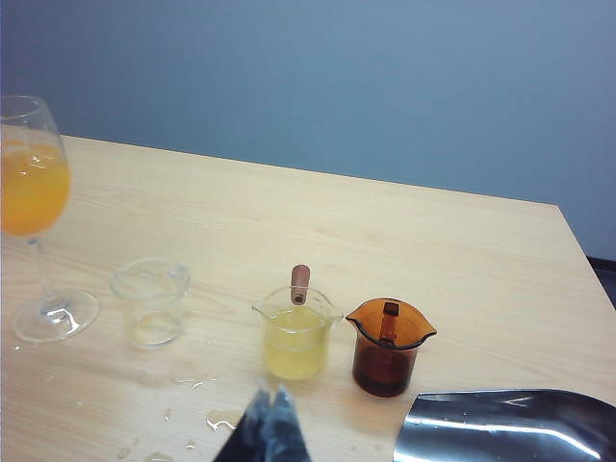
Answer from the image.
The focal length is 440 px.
**Question:** Could you figure out which of the spot at pixel (x=557, y=85) and the spot at pixel (x=206, y=375) is farther away?
A. the spot at pixel (x=557, y=85) B. the spot at pixel (x=206, y=375)
**Answer:** A

**Question:** Range to the spot at pixel (x=81, y=331)?
A. 0.7 meters B. 0.4 meters
**Answer:** B

**Question:** Give me the range from the camera to the spot at pixel (x=481, y=272).
A. 1.0 meters B. 0.5 meters C. 0.7 meters
**Answer:** B

**Question:** How far into the scene is the spot at pixel (x=331, y=43), counting from the camera?
A. 1.1 meters B. 1.7 meters C. 2.5 meters D. 0.7 meters
**Answer:** B

**Question:** Can you measure the spot at pixel (x=481, y=272) to the spot at pixel (x=557, y=85)?
A. 1.4 meters B. 0.9 meters
**Answer:** A

**Question:** What's the camera's distance to the spot at pixel (x=388, y=37)?
A. 1.7 meters B. 0.9 meters
**Answer:** A

**Question:** distance camera the spot at pixel (x=400, y=143)
A. 1.9 meters B. 3.9 meters C. 0.9 meters D. 0.4 meters
**Answer:** A

